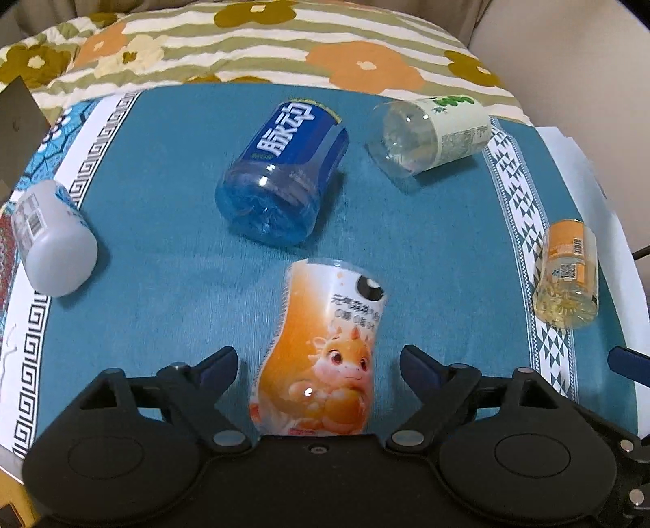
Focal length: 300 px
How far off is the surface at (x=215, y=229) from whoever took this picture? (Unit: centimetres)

Somewhere near 20.7 cm.

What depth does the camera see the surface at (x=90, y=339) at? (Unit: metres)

It's about 0.168 m away.

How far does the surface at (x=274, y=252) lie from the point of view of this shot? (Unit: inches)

Looks like 8.1 in.

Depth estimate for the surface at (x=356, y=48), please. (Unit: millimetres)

623 mm from the camera.

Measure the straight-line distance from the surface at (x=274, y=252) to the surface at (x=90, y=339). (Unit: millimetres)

Estimated: 150 mm.

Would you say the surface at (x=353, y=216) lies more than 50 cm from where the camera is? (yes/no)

No

